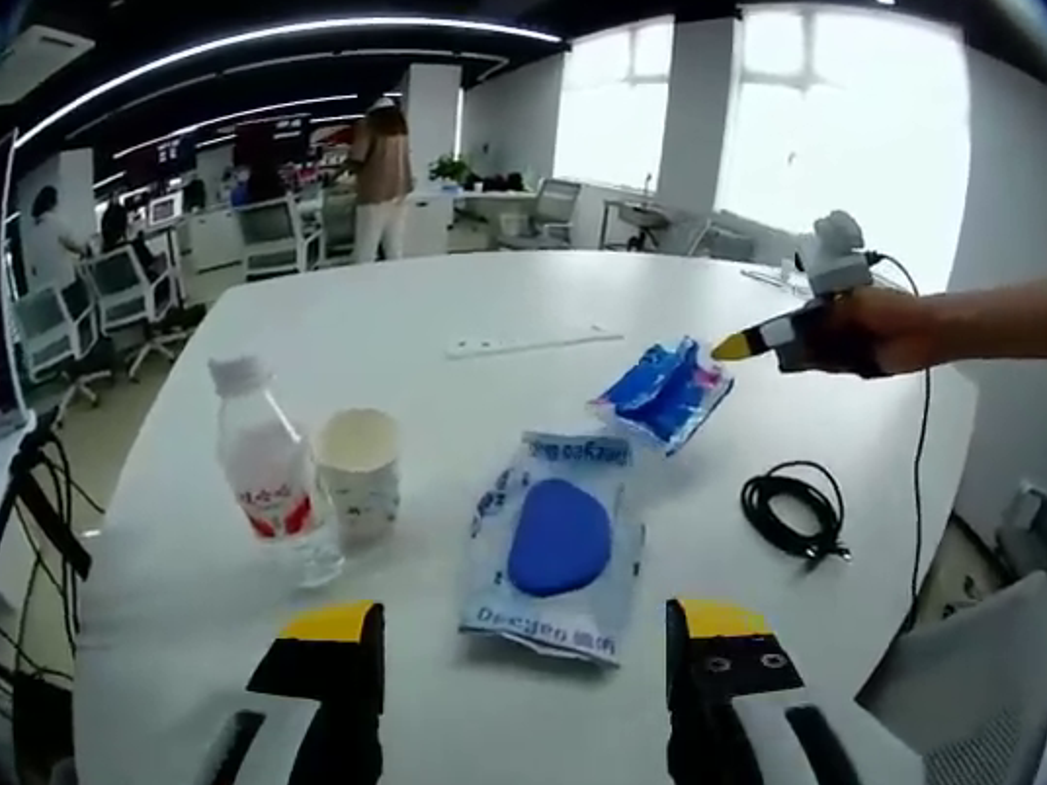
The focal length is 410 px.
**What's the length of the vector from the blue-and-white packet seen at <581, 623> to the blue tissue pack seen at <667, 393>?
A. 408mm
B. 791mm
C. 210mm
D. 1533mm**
C

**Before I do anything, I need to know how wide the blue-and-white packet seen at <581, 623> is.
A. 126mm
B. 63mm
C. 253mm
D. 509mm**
A

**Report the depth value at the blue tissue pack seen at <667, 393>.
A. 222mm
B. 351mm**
B

